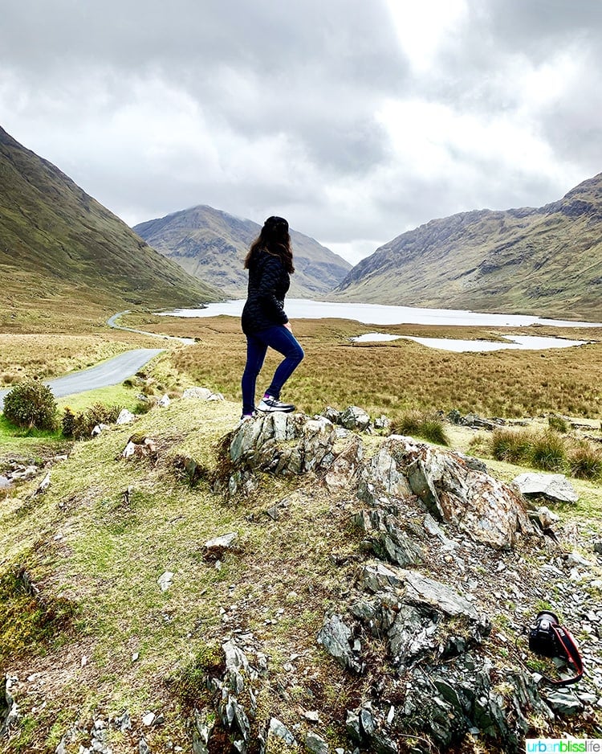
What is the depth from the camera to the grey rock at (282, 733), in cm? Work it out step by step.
Edge pixels: (268, 728), (296, 743)
Physical span parallel to the image plane: about 31.3 cm
Span in the image = sqrt((296 - 268)^2 + (743 - 728)^2) = 32 px
Focal length: about 390 px
Depth = focal length * physical span / span in the image = 390 * 31.3 / 32 = 381.5 cm
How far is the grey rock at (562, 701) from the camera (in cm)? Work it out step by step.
Edge pixels: (546, 702), (582, 704)
Physical span parallel to the image plane: about 34.8 cm
Span in the image = sqrt((582 - 546)^2 + (704 - 702)^2) = 36 px
Depth = focal length * physical span / span in the image = 390 * 34.8 / 36 = 377.0 cm
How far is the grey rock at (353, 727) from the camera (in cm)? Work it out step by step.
Edge pixels: (351, 710), (356, 742)
Physical span parallel to the image plane: about 30.7 cm
Span in the image = sqrt((356 - 351)^2 + (742 - 710)^2) = 32 px
Depth = focal length * physical span / span in the image = 390 * 30.7 / 32 = 374.2 cm
